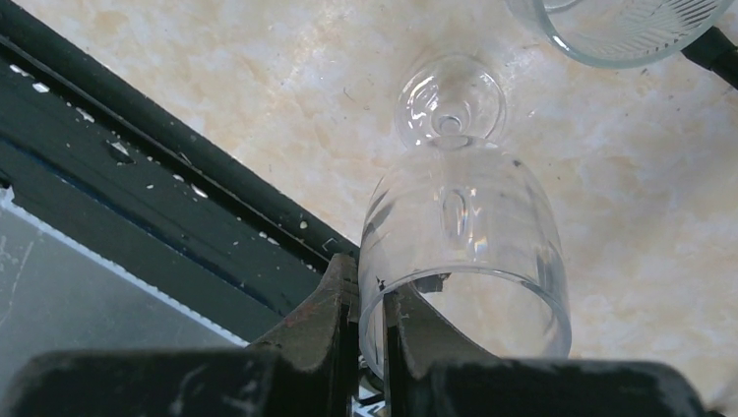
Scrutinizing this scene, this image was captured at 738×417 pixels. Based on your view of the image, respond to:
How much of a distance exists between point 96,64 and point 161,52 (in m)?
0.052

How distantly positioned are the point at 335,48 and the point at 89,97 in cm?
18.8

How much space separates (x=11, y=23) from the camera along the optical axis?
0.943 feet

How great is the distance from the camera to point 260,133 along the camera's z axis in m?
0.300

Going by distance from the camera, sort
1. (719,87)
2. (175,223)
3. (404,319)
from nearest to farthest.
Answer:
(404,319), (719,87), (175,223)

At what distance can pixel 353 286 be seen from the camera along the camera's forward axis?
112 mm

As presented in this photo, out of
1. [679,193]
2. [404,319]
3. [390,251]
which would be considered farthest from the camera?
[679,193]

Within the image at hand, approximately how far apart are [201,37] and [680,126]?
30.9cm

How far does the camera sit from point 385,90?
0.895 ft

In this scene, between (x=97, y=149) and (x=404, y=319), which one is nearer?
(x=404, y=319)

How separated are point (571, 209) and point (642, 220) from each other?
51mm

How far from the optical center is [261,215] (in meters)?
0.345

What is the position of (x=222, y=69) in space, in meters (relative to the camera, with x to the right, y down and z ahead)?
(-0.095, -0.091, 0.280)

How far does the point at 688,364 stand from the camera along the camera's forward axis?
1.181 feet

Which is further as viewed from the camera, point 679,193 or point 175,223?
point 175,223

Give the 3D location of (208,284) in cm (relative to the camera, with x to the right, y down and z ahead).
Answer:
(-13.7, 6.5, 36.9)

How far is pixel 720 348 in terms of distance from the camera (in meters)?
0.346

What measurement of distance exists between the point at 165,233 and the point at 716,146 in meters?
0.404

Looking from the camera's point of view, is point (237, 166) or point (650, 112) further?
point (237, 166)

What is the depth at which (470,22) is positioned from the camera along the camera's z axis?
9.65 inches

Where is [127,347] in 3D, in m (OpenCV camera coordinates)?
(-0.239, 0.138, 0.428)

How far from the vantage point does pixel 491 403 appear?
31 mm

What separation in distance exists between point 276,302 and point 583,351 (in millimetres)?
272
